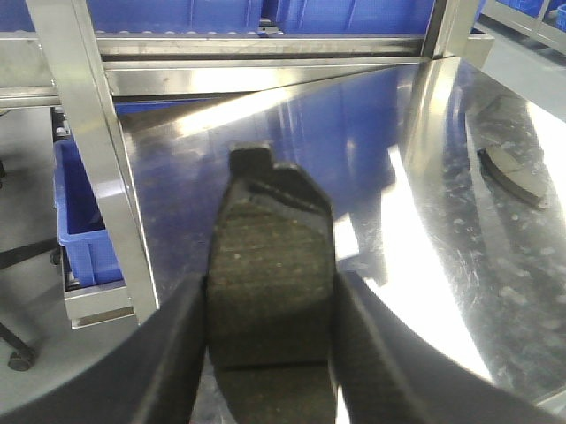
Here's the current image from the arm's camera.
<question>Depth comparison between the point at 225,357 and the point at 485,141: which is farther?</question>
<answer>The point at 485,141, I'd say.</answer>
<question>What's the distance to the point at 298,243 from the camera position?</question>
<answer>I'd say 4.1 inches.</answer>
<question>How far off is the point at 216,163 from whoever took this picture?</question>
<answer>Somewhere near 22.0 inches.</answer>
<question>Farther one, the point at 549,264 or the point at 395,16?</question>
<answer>I'd go with the point at 395,16.</answer>
